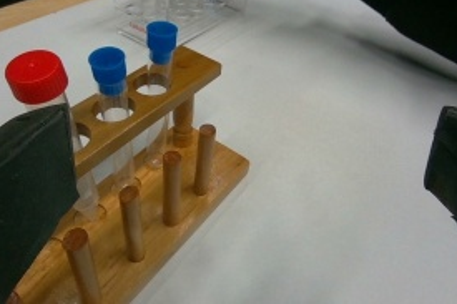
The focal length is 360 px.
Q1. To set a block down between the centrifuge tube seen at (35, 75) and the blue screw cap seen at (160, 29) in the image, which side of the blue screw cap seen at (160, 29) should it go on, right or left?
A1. Left

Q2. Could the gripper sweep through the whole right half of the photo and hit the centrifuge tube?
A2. No

